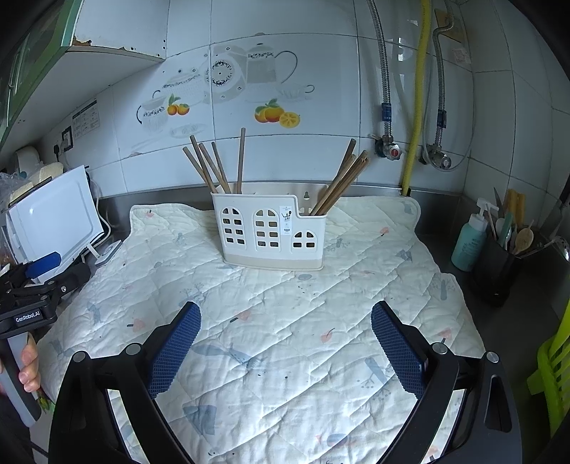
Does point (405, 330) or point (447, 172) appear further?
point (447, 172)

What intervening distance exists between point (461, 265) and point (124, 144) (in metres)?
0.922

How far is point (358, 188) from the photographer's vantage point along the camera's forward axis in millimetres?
469

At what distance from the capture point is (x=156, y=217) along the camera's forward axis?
0.533m

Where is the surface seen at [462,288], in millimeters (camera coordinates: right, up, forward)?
(359, -91, 325)

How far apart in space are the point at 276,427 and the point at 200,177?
1.762 ft

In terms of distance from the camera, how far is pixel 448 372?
0.050 meters

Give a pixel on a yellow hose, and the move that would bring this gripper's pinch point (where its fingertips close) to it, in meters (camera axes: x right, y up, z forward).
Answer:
[417, 92], offset (0.275, 0.347, 0.183)

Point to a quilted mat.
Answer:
[285,307]

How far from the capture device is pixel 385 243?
17.95 inches

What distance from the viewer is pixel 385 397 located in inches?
7.28

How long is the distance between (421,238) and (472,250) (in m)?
0.156

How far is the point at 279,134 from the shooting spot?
1.463ft

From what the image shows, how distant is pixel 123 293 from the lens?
337 mm

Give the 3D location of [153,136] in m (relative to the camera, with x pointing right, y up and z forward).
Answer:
(-0.344, 0.280, 0.454)

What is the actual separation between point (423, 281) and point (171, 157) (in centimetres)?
63.8

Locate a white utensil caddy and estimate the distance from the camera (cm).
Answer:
(273, 232), 36.3 cm

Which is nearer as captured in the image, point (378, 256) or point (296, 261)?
point (296, 261)

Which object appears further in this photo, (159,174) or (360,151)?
(159,174)

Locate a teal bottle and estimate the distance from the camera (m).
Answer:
(470, 242), 0.337 m

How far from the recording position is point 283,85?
38.4 centimetres
